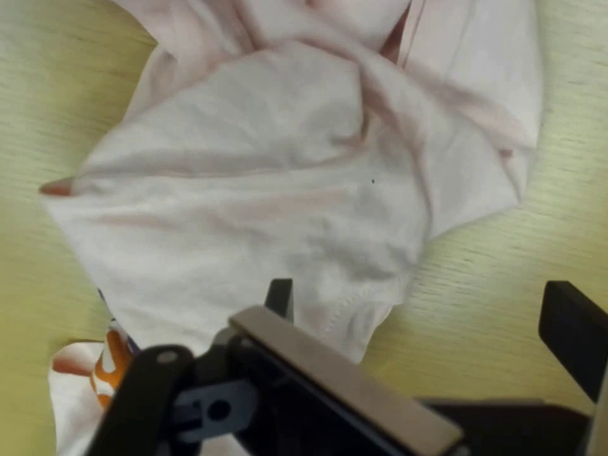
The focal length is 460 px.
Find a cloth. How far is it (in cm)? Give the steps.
Location: (253, 221)
Opposite edges: (62, 180), (526, 180)
Span in pixels = 526 - 62 = 464 px
Real span ≈ 21.5 cm
Distance = focal length · real span / span in pixels = 460 · 21.5 / 464 = 21.3 cm
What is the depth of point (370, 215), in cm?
20.6
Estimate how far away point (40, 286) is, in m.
0.259
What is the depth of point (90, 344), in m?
0.274
